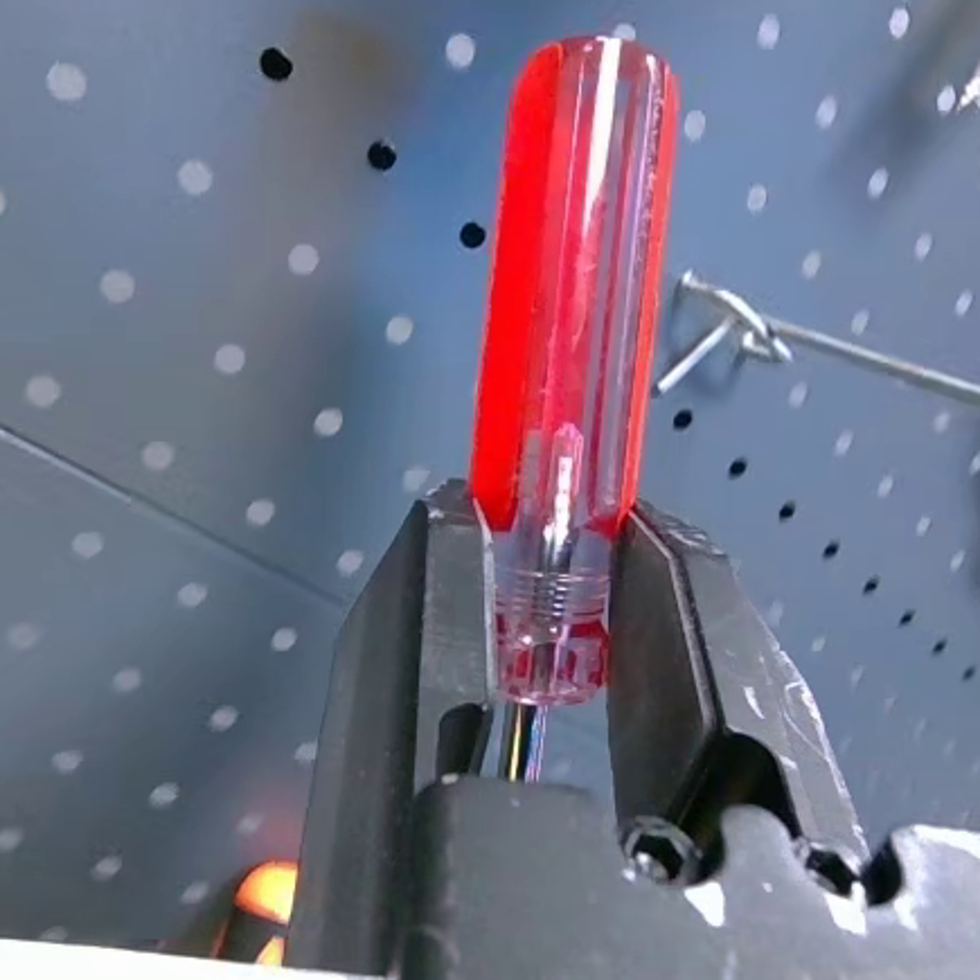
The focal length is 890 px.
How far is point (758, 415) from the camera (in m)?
0.214
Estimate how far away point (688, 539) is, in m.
0.104
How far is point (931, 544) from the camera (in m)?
0.256
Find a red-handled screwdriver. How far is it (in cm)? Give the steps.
Location: (571, 361)
Opposite edges: (528, 705), (603, 37)
Apparent size = sqrt((603 - 528)^2 + (705 - 37)^2) = 672 px
Physical size: about 8.1 cm
Depth = focal length * physical size / apparent size = 890 * 8.1 / 672 = 10.7 cm
